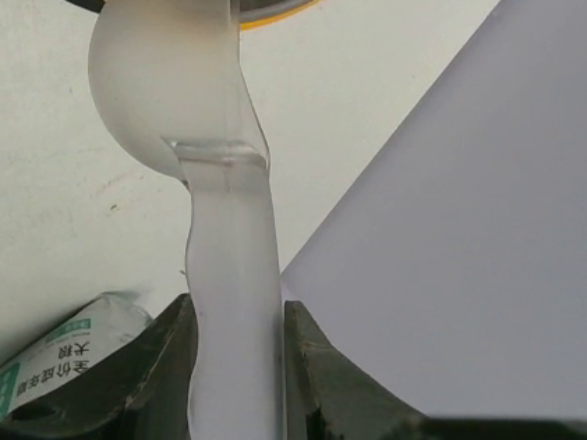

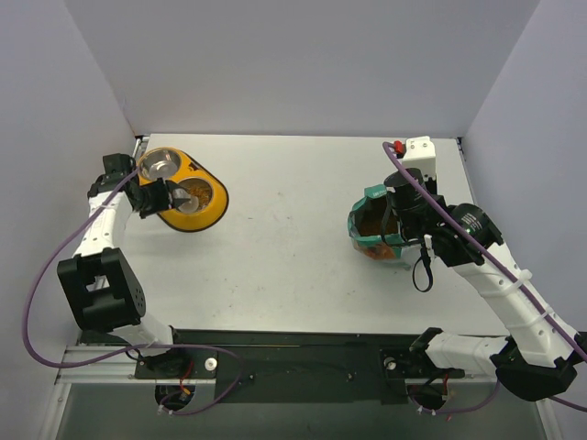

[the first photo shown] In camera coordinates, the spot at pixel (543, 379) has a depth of 24.5 in.
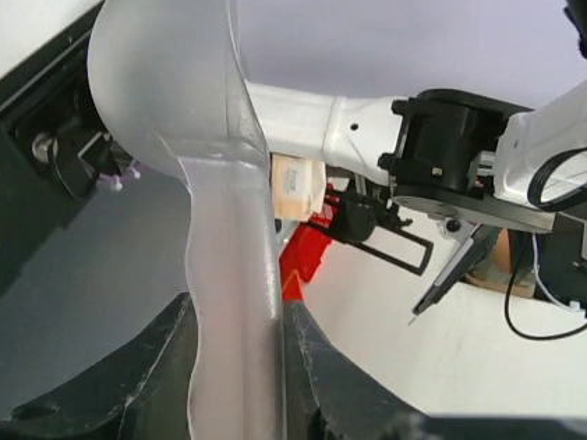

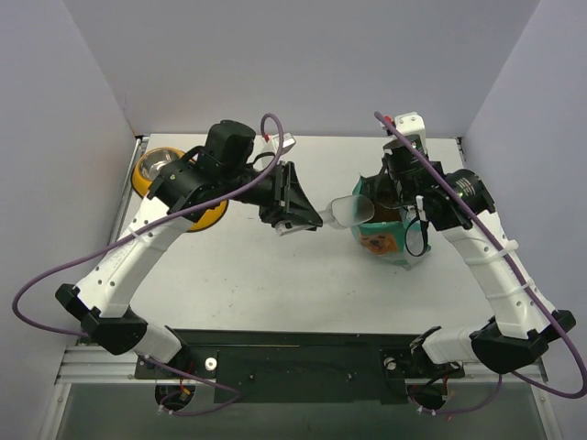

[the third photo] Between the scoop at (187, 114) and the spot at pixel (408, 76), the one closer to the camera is the scoop at (187, 114).
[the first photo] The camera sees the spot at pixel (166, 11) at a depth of 5.1 in.
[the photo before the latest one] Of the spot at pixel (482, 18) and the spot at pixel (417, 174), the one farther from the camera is the spot at pixel (482, 18).
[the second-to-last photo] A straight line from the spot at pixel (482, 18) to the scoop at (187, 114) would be 24.9 in long.
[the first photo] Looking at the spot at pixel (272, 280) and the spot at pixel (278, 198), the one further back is the spot at pixel (278, 198).
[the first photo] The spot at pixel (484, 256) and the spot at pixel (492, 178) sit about 3.9 in from each other.
